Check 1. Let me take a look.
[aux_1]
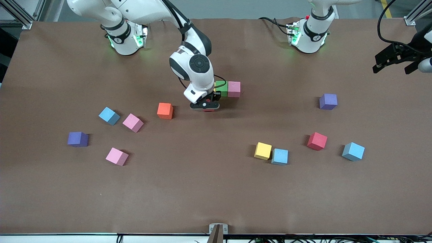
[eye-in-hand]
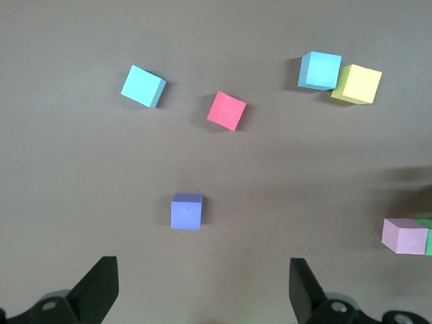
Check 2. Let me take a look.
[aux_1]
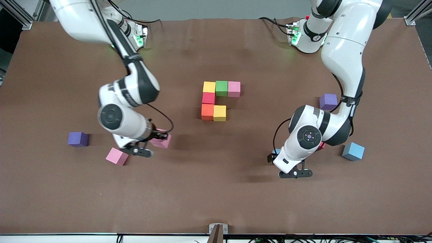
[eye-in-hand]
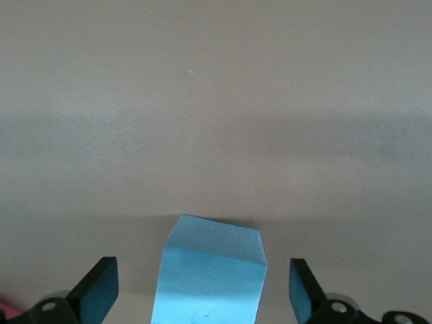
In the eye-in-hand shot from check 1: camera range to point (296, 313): 13.4 cm
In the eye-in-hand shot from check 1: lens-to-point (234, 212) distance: 66.2 cm
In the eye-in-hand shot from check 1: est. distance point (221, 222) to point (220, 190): 7.5 cm
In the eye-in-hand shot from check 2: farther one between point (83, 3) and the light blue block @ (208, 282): Point (83, 3)
